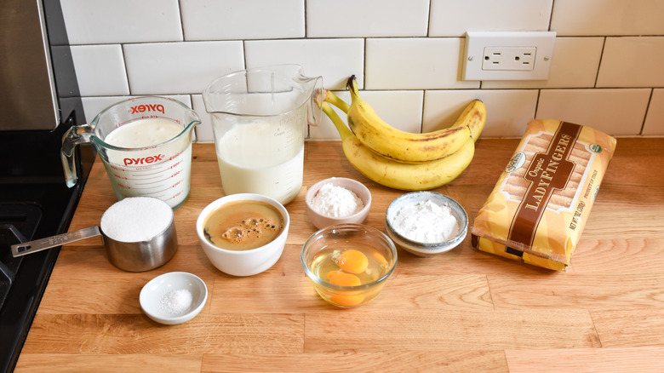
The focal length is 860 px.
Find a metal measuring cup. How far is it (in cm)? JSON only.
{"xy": [115, 248], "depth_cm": 89.6}
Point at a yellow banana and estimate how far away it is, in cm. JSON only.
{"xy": [465, 118], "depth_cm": 105.9}
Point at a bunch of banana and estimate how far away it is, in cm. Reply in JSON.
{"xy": [403, 160], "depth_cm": 100.5}
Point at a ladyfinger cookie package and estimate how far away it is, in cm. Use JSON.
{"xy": [544, 194], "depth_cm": 94.1}
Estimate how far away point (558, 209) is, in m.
0.924
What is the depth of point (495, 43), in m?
1.029
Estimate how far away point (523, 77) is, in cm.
105.7
